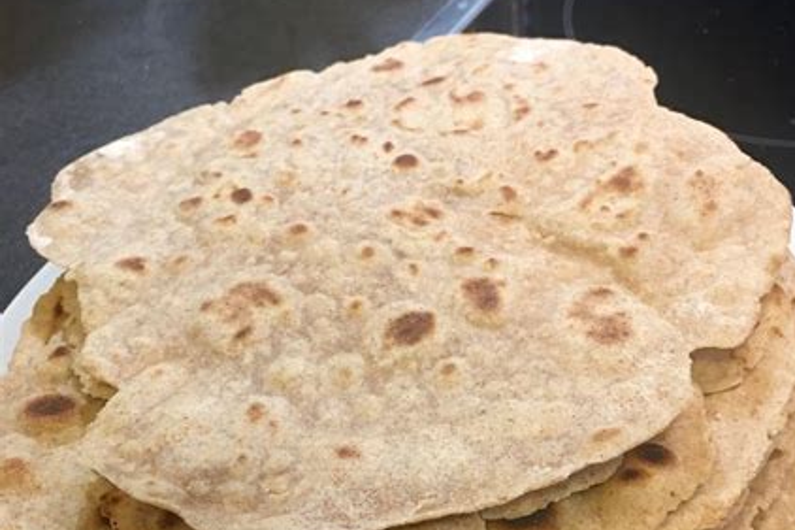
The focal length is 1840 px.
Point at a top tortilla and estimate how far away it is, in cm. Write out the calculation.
Pixel: (405, 283)
Opposite edges: (83, 357), (784, 204)
Apparent span = sqrt((784 - 83)**2 + (357 - 204)**2) = 718 px
Actual span ~ 22.4 cm
Depth = focal length * actual span / apparent span = 1840 * 22.4 / 718 = 57.4 cm
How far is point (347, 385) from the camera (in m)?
0.551
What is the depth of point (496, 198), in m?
0.602
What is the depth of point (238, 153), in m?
0.623
